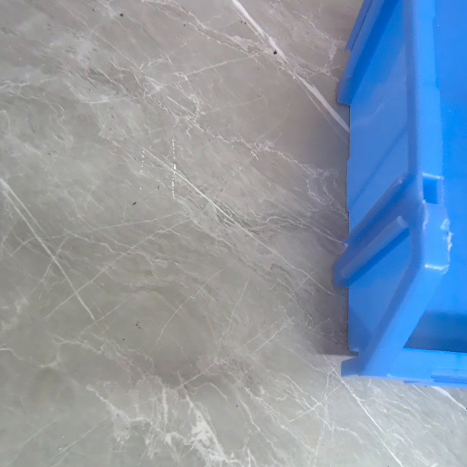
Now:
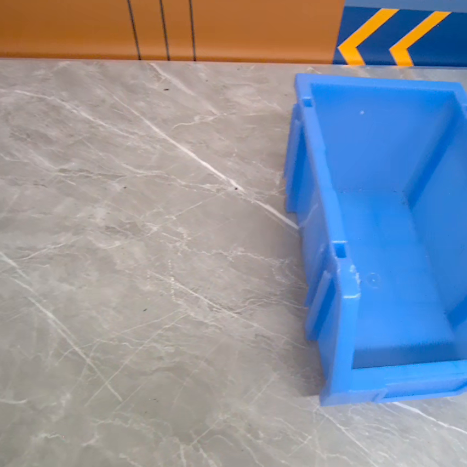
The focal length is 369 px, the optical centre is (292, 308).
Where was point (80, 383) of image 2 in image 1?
[42, 286]
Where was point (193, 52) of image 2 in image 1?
out of view
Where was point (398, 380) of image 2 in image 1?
[447, 371]
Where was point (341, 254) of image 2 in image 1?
[431, 197]
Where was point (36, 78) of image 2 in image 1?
out of view
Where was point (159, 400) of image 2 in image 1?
[142, 327]
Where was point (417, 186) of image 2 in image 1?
out of view
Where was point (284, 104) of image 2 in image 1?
out of view
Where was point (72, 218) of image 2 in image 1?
[43, 46]
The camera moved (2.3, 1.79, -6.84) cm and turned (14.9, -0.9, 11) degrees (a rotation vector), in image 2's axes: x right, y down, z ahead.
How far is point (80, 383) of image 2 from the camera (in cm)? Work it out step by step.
Same point in image 1: (42, 286)
Lens distortion: small, but non-square pixels can throw off triangulation
Depth by eye ≈ 27.5 cm
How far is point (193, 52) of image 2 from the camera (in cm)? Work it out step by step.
Same point in image 1: out of view, so can't triangulate
Depth by eye ≈ 50.7 cm
